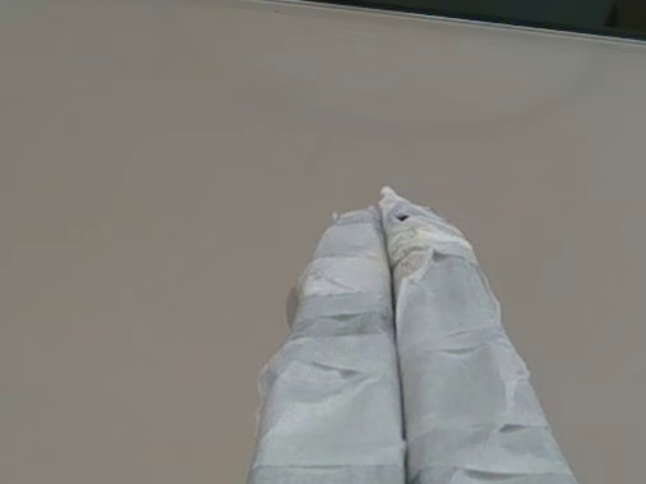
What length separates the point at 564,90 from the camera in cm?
34.8

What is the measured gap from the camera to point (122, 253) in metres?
0.284

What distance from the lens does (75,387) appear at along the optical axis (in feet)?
0.823

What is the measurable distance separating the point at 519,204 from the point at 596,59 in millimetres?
96

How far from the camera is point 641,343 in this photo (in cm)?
27.2

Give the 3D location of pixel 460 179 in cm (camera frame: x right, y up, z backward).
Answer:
(5.2, 2.3, -31.3)

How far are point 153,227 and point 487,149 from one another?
0.131 m

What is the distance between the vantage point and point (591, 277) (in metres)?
0.287

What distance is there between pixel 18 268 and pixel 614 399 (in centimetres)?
19.9

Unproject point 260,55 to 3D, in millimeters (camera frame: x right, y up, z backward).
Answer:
(-27, 78, -352)

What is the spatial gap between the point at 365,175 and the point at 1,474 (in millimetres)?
162

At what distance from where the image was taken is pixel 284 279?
11.16 inches

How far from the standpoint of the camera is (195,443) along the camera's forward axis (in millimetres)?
241

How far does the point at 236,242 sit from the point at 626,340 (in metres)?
0.135

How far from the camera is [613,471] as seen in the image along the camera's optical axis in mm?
242

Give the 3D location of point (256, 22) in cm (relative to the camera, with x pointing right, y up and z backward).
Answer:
(-2.9, 9.6, -36.6)

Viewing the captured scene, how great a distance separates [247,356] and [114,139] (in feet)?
0.359

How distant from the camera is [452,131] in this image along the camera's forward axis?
32.9 cm
